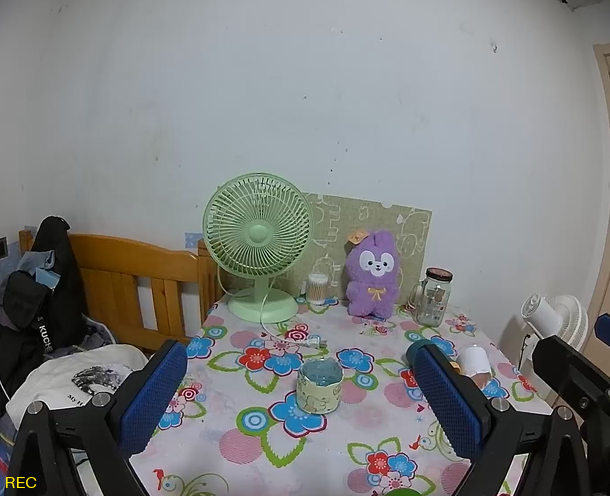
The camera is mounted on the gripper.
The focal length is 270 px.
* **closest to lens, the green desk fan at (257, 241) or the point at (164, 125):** the green desk fan at (257, 241)
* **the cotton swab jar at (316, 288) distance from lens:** 705mm
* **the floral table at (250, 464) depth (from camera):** 243mm
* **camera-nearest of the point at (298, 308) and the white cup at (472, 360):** the white cup at (472, 360)
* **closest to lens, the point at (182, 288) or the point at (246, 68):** the point at (246, 68)
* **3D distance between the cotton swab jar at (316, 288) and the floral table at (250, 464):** 494mm
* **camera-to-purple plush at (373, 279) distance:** 649mm
